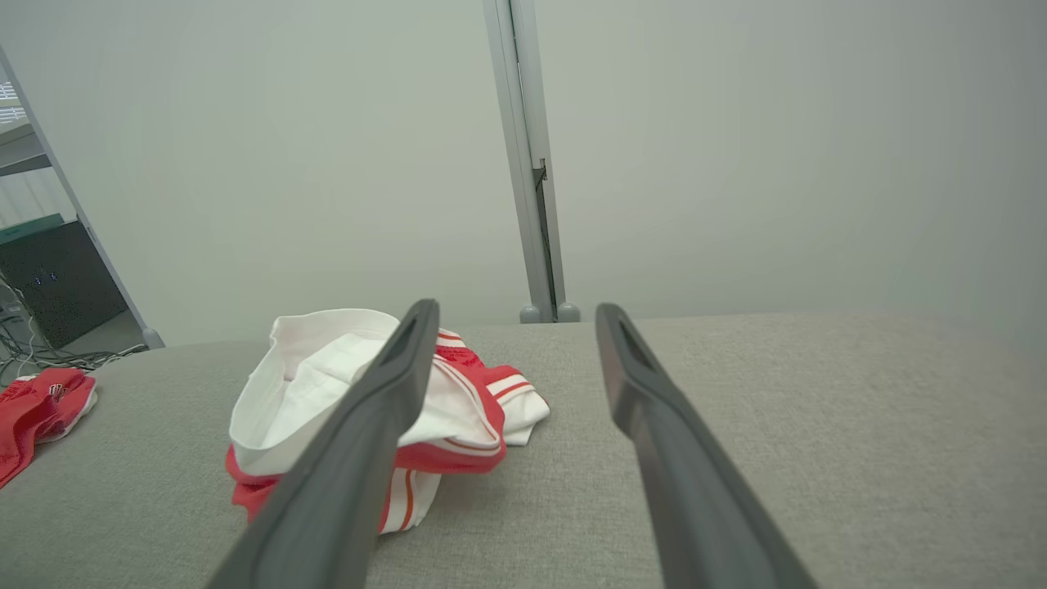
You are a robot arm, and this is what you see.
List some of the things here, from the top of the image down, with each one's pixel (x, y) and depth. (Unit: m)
1. white partition panel: [707, 156], 0.574 m
2. white partition panel: [237, 165], 0.713 m
3. red and white garment: [471, 411], 0.203 m

